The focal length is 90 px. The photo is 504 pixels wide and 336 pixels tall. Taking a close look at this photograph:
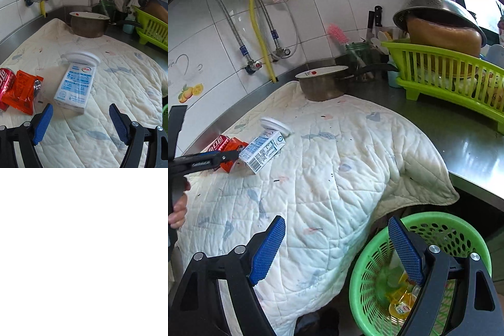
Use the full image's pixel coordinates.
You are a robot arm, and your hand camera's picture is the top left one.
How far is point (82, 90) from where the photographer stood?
187 millimetres

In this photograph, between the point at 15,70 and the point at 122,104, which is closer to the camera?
the point at 122,104

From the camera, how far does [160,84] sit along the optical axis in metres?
0.254

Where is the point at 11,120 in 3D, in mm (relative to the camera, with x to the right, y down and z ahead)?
(-183, 98, 175)

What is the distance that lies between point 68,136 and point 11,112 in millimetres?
164

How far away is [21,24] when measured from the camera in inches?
9.48

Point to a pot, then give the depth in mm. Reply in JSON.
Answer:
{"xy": [88, 26], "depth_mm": 331}

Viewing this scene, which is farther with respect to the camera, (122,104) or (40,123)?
(122,104)

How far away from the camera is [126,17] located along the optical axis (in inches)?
16.04

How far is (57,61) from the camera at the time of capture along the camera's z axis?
291mm

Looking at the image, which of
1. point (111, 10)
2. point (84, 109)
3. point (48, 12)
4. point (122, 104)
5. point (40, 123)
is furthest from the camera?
point (111, 10)

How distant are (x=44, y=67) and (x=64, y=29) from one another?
0.266m

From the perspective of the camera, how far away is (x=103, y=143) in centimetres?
16.7

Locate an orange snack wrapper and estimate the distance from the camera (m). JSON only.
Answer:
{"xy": [22, 91], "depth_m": 0.182}

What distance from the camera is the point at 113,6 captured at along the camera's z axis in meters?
0.400

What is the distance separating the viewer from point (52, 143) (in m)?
0.162

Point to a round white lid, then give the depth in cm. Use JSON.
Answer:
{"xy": [81, 57], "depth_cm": 20.2}

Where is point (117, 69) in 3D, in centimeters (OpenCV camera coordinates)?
(10.4, -4.4, 27.7)

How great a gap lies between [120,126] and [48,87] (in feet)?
0.674

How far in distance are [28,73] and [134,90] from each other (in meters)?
0.322

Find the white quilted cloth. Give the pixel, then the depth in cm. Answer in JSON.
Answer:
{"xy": [118, 81], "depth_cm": 25.3}

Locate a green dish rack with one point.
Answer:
[161, 38]

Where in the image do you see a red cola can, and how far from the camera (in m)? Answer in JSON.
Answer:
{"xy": [1, 88], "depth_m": 0.161}
